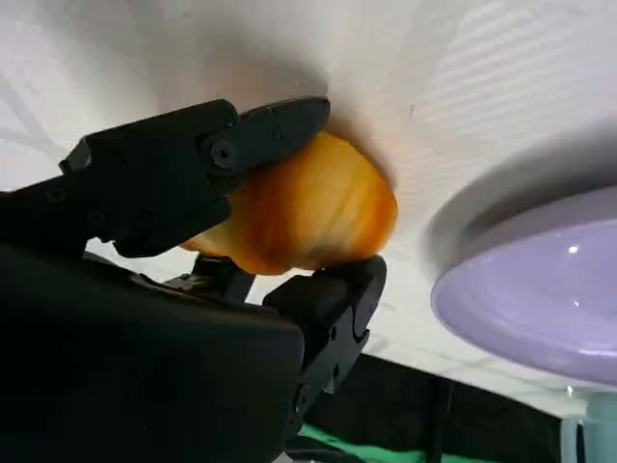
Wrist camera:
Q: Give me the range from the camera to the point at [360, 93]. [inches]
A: Around 5.0 in
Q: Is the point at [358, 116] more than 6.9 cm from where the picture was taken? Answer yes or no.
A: Yes
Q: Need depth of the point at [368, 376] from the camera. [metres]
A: Around 0.693 m
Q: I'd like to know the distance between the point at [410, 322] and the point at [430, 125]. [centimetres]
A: Around 22.1 cm
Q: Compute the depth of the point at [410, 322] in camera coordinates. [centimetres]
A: Around 31.7 cm
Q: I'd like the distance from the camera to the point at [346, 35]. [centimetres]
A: Around 11.1 cm
